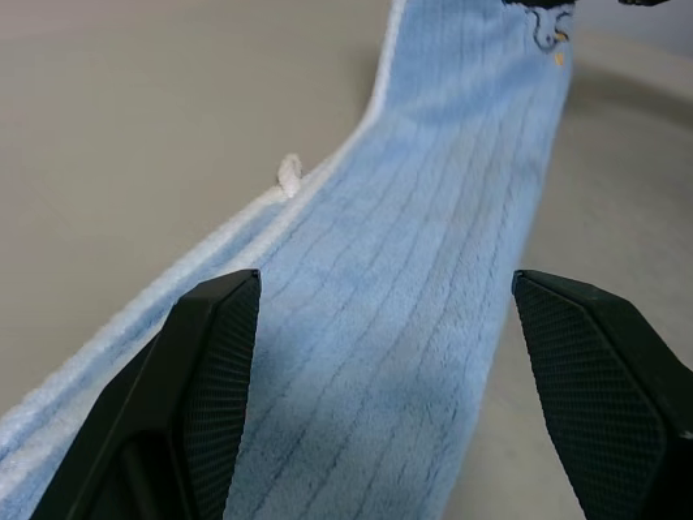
<question>Let me know the depth of pixel (x=117, y=383).</question>
<answer>~6.7 centimeters.</answer>
<question>At what distance from the camera does pixel (x=298, y=179) appear?</question>
<answer>~23.5 centimeters.</answer>
<question>Which is more close to camera, pixel (x=452, y=47) or pixel (x=671, y=309)?</question>
<answer>Pixel (x=671, y=309).</answer>
<question>In this picture, how far from the camera is pixel (x=216, y=300)?</question>
<answer>~8.0 centimeters.</answer>
<question>Find the distance between pixel (x=564, y=253) and the camera.</question>
<answer>~23.6 centimeters.</answer>
<question>Guess how far pixel (x=318, y=282) is from the lens.</question>
<answer>~18.1 centimeters.</answer>
